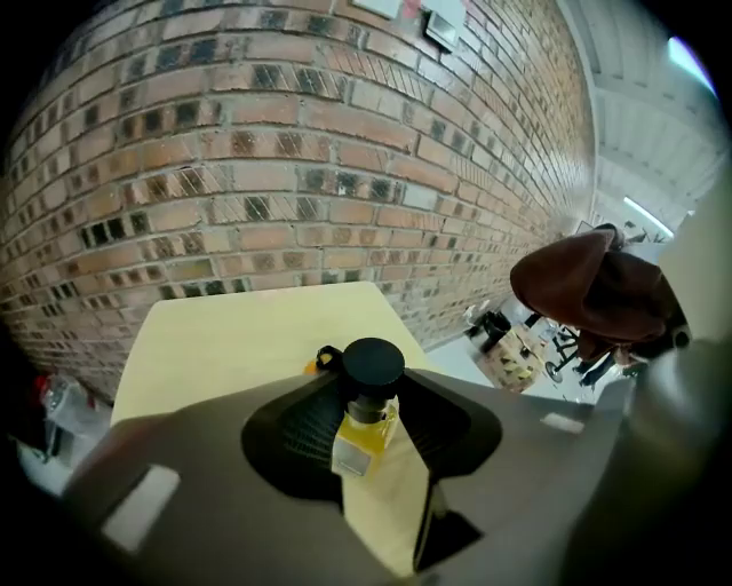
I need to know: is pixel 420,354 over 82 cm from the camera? No.
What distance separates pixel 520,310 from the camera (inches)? 51.6 in.
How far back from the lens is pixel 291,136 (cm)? 23.0 cm.
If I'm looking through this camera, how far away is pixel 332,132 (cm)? 25.1 cm.
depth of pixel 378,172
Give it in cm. 33.6 cm.
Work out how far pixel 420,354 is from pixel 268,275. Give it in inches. 15.3 in.
